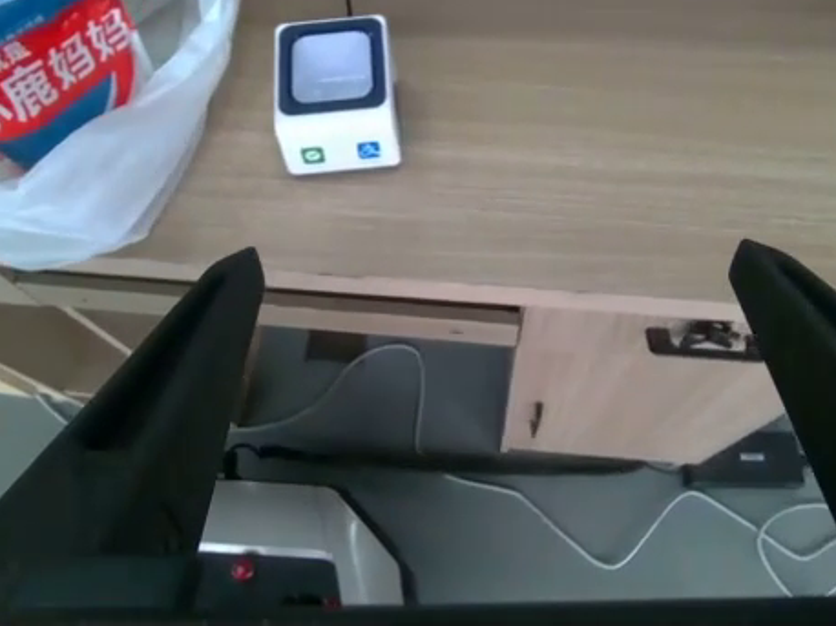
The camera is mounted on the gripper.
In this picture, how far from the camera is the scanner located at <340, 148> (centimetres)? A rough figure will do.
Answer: approximately 46 cm
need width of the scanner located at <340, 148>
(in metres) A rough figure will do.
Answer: approximately 0.09 m
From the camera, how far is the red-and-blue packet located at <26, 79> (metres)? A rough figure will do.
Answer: approximately 0.40 m
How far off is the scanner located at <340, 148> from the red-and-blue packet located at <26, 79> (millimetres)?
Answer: approximately 216 mm
